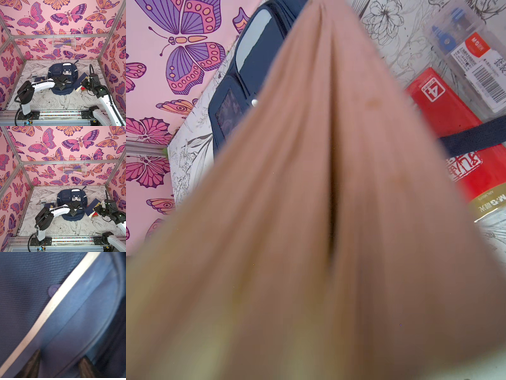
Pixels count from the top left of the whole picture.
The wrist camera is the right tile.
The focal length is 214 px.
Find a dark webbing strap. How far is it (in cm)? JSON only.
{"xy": [484, 135], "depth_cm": 22.0}
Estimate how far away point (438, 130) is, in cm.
24.5
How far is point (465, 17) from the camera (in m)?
0.226
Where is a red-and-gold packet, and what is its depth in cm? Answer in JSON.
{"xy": [500, 172], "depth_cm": 21.2}
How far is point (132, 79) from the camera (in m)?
0.559
